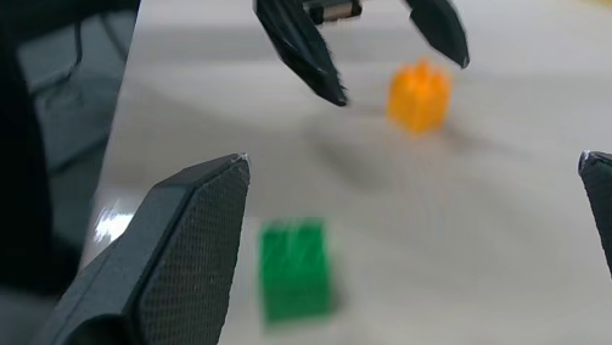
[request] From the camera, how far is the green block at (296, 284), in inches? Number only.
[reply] 7.8
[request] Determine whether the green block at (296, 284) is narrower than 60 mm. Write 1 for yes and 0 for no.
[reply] 1
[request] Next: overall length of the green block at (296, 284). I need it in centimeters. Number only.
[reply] 4.2
